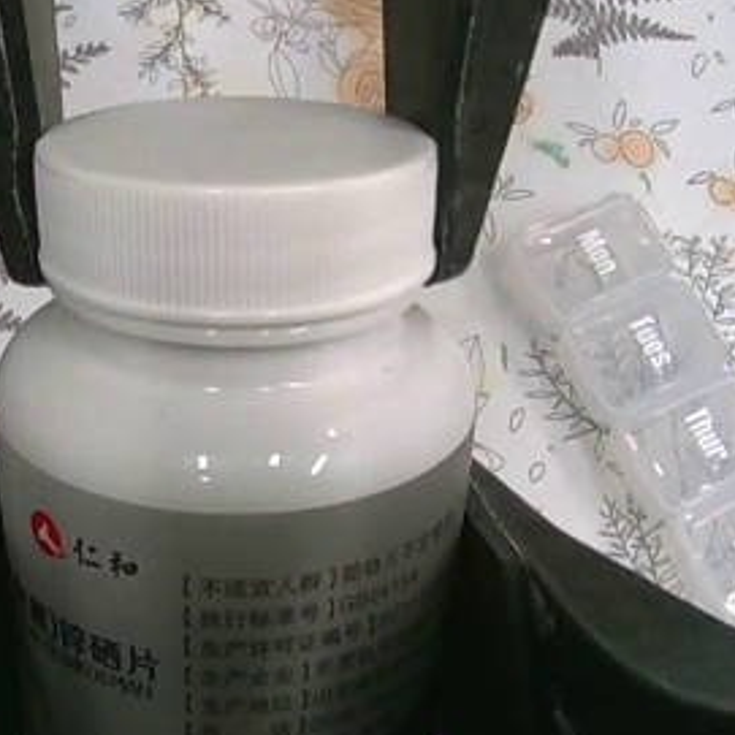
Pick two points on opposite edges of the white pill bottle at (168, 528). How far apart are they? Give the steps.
Real size ≈ 4.6 cm
Opposite edges: (4, 528), (459, 528)
Apparent size = 459 - 4 = 455 px
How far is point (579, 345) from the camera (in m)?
0.286
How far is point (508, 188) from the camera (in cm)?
32.4
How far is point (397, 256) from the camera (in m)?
0.097
